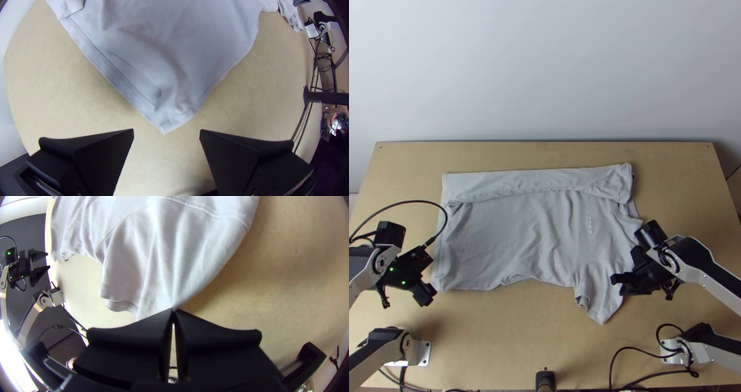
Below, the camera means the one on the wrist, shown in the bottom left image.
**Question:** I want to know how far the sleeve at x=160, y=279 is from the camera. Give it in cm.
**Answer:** The sleeve at x=160, y=279 sits about 13.5 centimetres away.

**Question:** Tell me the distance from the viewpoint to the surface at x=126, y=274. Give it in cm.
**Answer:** Its depth is about 14.7 centimetres.

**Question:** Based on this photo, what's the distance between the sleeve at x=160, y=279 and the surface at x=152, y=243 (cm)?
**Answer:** Estimated: 4.0 centimetres.

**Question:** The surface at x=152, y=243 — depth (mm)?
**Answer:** 129 millimetres from the camera.

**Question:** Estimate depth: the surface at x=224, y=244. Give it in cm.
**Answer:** The camera is 9.6 centimetres from the surface at x=224, y=244.

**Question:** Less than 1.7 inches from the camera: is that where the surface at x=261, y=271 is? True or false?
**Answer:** false

